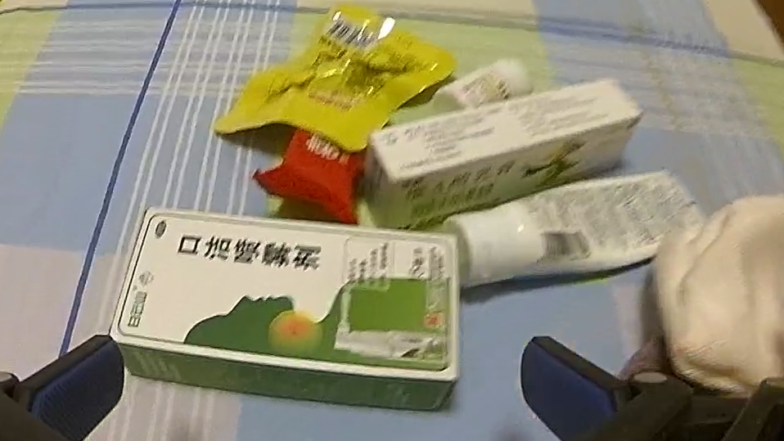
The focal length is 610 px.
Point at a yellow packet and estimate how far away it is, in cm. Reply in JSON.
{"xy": [361, 69], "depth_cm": 28.3}
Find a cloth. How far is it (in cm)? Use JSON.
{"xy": [729, 280], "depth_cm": 17.2}
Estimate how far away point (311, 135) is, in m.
0.244
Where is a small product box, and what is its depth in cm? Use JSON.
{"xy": [329, 313], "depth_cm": 19.2}
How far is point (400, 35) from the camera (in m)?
0.309
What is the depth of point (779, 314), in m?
0.174
